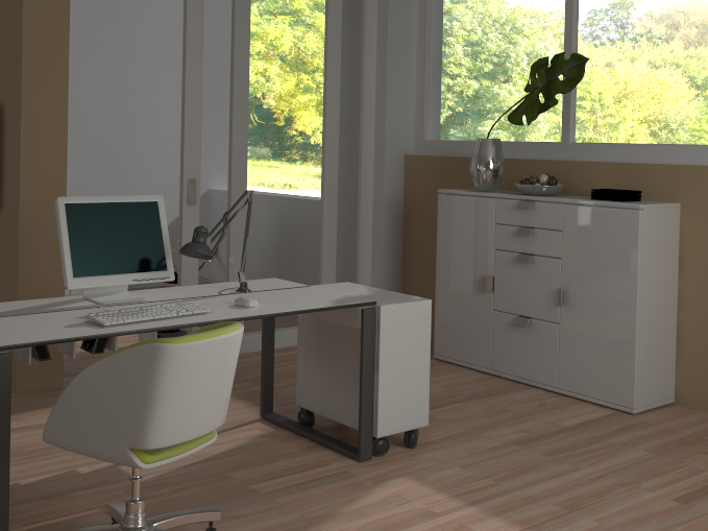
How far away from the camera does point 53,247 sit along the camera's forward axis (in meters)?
5.11

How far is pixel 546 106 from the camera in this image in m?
5.21

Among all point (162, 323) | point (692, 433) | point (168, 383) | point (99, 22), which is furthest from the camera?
point (99, 22)

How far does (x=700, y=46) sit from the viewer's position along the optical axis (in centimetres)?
483

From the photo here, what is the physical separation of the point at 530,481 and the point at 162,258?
1.81 metres

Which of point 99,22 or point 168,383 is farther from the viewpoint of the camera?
point 99,22

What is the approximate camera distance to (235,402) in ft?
16.3

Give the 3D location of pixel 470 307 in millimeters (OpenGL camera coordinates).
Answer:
(721, -254, -5691)

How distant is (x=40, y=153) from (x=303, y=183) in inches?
72.2

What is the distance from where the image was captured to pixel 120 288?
4063 millimetres

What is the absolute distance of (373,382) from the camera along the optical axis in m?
4.06

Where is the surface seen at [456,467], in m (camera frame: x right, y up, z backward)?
(0.44, -0.86, -4.03)

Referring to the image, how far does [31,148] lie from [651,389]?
3.54 m

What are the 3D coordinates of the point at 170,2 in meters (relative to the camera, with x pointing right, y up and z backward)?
(-1.71, 2.44, -8.42)

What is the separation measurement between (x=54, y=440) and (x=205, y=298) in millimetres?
1176

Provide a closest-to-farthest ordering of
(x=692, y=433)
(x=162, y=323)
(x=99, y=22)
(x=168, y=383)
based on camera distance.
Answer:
(x=168, y=383), (x=162, y=323), (x=692, y=433), (x=99, y=22)

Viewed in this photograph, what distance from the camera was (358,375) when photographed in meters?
4.16

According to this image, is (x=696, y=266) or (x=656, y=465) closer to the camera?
(x=656, y=465)

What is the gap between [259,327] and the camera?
616cm

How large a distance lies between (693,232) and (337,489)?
7.92 feet

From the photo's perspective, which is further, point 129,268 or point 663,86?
point 663,86

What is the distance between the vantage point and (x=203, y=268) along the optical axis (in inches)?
230

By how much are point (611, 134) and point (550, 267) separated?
0.91 meters
